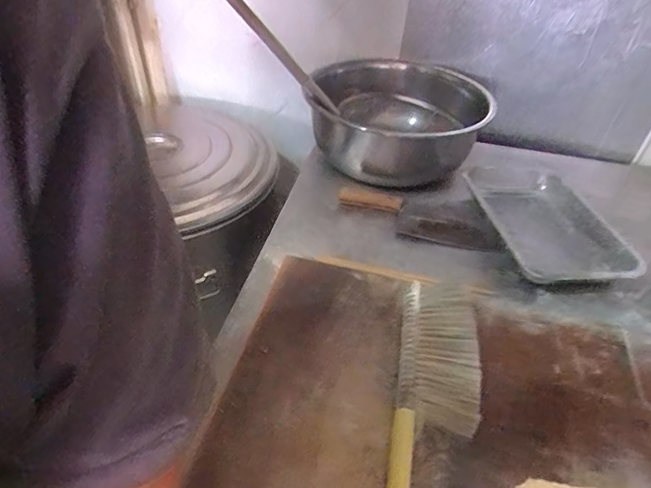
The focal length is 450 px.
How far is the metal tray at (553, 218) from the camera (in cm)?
77.2
